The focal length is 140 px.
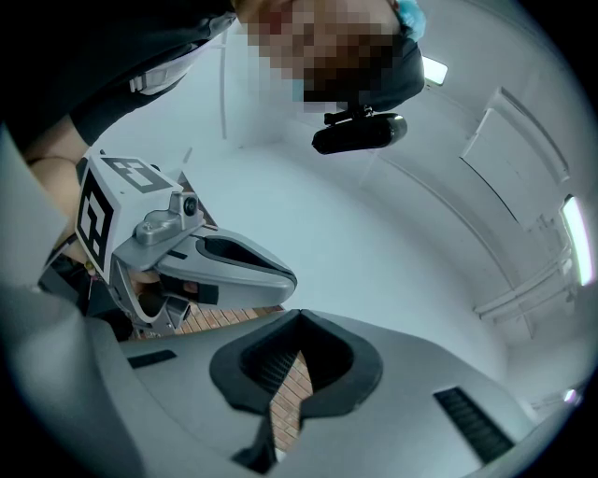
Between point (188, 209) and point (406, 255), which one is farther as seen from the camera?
point (406, 255)

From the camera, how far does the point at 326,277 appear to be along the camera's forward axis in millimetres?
939

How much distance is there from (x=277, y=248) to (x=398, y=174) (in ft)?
5.079

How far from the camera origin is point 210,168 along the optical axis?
147.7cm

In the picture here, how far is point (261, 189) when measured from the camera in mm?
1353

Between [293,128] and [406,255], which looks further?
[293,128]

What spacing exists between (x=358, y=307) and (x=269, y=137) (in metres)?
2.668

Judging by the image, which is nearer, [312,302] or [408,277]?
[312,302]

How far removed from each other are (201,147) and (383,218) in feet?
8.008

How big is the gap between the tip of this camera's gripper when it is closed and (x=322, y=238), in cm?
104.2

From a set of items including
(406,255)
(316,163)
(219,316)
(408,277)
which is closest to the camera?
(219,316)

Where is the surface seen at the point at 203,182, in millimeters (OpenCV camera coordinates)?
(-1062, -630, 1304)

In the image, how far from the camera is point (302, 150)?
2064 millimetres

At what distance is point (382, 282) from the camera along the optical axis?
98.6cm

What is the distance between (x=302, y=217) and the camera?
122.7 cm

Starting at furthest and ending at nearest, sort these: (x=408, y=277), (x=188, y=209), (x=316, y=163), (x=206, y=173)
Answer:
(x=316, y=163) → (x=206, y=173) → (x=408, y=277) → (x=188, y=209)

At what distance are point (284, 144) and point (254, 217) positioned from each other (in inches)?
70.69

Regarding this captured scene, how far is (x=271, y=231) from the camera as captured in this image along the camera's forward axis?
1.085m

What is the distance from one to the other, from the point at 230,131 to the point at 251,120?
14.49 inches

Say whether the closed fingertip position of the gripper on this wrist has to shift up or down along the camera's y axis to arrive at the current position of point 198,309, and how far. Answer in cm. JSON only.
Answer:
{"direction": "down", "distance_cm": 41.7}

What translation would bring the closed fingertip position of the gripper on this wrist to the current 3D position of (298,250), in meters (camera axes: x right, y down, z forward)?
(-0.008, 0.025, 0.920)

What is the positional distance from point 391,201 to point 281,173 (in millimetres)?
1383

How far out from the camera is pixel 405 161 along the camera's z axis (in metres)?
1.252

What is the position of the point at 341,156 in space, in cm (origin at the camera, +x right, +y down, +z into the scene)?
(54.8, -112.1, 168.9)

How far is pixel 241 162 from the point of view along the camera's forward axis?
1.621 meters

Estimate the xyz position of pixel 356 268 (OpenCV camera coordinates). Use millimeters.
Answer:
(424, 216, 1020)

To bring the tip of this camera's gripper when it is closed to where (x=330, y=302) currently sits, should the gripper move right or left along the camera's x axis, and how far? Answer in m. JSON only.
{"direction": "right", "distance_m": 0.195}
